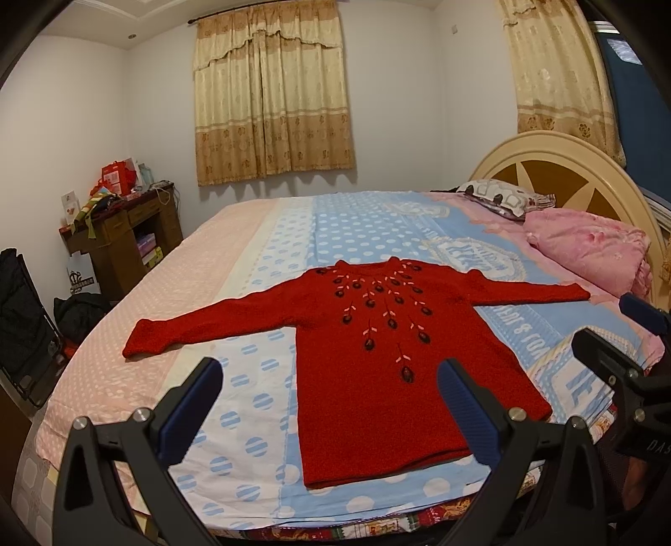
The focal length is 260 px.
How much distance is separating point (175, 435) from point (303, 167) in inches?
94.41

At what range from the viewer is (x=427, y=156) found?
86.11 inches

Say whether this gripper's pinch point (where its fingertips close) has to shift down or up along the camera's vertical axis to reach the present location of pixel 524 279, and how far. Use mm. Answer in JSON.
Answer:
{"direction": "up", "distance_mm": 54}

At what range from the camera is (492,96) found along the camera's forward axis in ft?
3.907

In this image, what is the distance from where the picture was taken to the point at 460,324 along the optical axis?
1.433 ft

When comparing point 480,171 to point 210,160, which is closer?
point 480,171

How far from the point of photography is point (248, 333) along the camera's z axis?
0.467m

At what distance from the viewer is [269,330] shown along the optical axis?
1.558 feet

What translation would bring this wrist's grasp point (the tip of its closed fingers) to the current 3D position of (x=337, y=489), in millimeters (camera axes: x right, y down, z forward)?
(11, 196, 95)

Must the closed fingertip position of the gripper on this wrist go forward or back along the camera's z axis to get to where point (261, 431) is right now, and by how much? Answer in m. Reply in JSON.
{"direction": "forward", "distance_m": 0.167}

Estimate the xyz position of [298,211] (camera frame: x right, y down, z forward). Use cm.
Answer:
(-13.8, -34.7, 115.0)

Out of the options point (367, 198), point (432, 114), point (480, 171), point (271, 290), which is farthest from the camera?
point (432, 114)

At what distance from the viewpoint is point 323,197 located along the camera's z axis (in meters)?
1.518

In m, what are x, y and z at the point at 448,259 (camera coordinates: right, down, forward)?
(0.347, -0.078, 0.682)

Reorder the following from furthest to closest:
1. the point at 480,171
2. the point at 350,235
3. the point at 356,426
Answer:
the point at 480,171 > the point at 350,235 > the point at 356,426

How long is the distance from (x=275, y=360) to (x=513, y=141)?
184.1 cm

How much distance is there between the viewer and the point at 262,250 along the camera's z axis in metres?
0.815

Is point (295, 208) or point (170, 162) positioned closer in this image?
point (295, 208)

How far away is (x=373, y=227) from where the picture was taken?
37.08 inches

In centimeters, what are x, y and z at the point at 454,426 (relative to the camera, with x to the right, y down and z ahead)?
(16.7, 18.3, 27.2)

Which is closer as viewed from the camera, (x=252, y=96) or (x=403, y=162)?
(x=252, y=96)

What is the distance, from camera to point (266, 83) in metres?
1.715

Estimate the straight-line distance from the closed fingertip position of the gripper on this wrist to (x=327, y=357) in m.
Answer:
0.282

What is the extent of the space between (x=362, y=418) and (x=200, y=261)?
2.287ft

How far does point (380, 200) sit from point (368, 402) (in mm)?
1255

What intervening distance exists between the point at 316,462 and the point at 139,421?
26.5 cm

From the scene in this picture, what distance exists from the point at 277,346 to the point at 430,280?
37.7 cm
